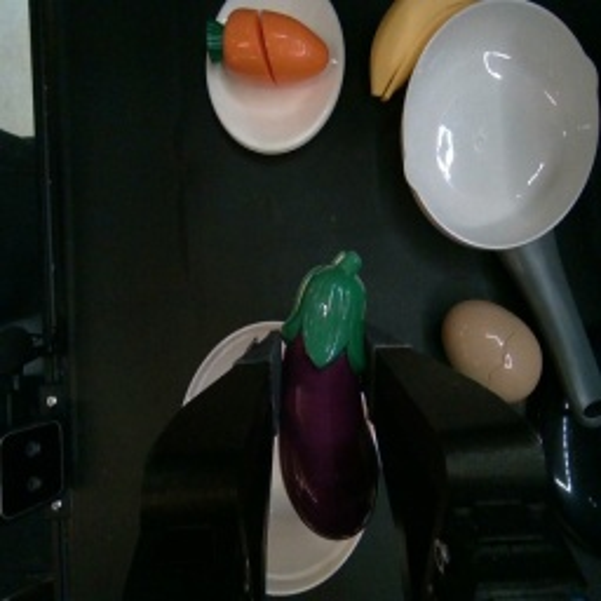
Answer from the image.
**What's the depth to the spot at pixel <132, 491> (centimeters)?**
32.6 cm.

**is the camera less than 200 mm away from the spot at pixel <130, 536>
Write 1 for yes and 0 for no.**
0

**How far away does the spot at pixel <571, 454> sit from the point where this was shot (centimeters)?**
28.6 cm.

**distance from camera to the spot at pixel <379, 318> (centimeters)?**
31.2 cm.

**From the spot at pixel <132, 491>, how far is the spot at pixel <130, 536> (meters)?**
0.029 m.

